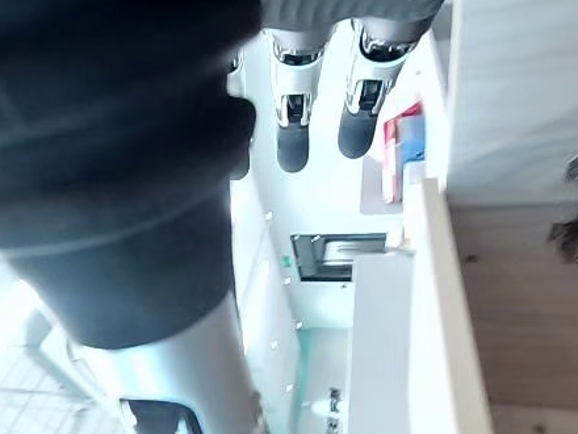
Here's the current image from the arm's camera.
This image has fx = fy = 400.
<question>What's the camera depth reading for point <367, 17> in m? Digits only.</question>
<answer>0.107</answer>
<question>How distant is point <390, 75> from point <16, 97> in m? Digits only.</question>
<answer>0.128</answer>
<question>How far does the camera sit from point <209, 86> in m? Digits only.</question>
<answer>0.112</answer>
<question>From where this photo was taken, how far away is point <192, 432> in m? Digits only.</question>
<answer>0.176</answer>
<question>Compute the depth of point <360, 24> in camera coordinates. Measure in m. Digits only.</question>
<answer>0.111</answer>
<question>Checking: how far is point <16, 97> from my camera right now in m? Digits only.</question>
<answer>0.082</answer>
